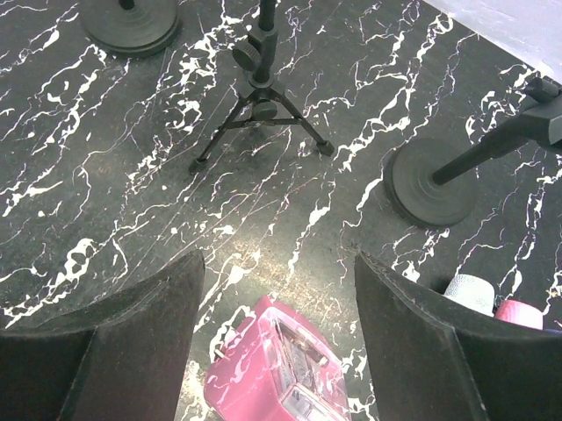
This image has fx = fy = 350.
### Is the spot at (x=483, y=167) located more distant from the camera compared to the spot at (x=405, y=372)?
Yes.

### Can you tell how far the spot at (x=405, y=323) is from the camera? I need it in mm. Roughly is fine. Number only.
88

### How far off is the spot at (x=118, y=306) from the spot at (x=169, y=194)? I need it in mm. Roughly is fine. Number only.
301

